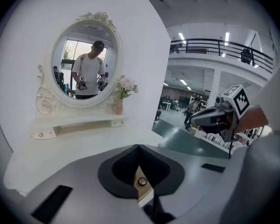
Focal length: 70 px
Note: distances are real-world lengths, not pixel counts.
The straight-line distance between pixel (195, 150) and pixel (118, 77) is 96.0 inches.
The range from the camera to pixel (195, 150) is 62.3 inches.
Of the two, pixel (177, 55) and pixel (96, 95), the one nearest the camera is pixel (96, 95).
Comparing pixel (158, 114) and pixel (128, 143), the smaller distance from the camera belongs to pixel (128, 143).
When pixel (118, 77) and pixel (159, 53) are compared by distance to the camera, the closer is pixel (118, 77).
